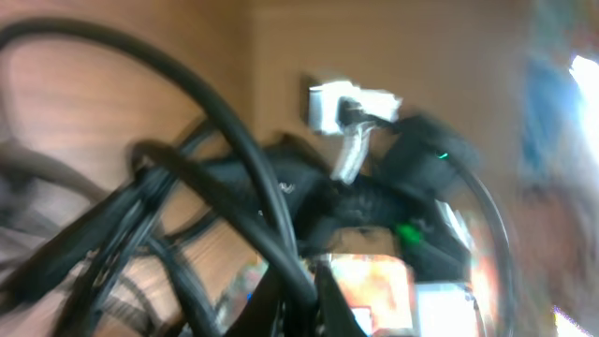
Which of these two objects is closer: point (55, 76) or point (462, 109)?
point (55, 76)

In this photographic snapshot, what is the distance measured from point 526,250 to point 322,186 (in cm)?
266.1

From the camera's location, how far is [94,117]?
383 mm

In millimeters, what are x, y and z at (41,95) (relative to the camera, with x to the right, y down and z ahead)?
(-274, -79, 318)

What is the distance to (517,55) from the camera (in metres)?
0.805

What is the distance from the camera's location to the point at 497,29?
0.808m

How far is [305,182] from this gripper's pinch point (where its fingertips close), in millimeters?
128

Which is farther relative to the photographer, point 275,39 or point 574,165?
point 574,165

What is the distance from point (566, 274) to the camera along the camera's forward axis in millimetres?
2186

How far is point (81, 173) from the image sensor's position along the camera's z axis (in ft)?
1.206

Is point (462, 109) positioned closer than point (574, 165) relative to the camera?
Yes

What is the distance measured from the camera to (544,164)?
6.986ft

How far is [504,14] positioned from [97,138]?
97.7 cm

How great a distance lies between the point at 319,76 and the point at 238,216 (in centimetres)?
89.6

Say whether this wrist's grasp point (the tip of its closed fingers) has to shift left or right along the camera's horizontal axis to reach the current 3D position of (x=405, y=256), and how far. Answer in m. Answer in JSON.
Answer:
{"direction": "right", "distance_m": 0.097}

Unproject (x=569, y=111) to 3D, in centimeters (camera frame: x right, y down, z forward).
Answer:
(182.6, -39.1, 203.7)

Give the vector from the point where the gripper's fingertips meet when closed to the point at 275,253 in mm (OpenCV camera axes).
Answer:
(-5, -13, -20)

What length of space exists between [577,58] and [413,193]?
256.0cm

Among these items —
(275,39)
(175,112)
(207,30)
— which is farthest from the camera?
(275,39)

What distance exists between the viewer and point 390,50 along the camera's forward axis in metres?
0.871

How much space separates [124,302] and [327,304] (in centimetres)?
48.7

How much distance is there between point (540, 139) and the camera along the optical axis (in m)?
2.102

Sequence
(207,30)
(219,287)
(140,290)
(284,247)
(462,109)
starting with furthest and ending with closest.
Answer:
(462,109), (219,287), (207,30), (140,290), (284,247)

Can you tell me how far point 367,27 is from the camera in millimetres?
877

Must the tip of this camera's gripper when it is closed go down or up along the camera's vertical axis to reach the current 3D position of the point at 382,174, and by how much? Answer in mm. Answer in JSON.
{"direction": "up", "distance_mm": 29}

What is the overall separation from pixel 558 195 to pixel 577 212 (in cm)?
17.7

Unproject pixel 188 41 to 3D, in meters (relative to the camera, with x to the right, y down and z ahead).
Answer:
(-0.222, -0.254, 0.599)
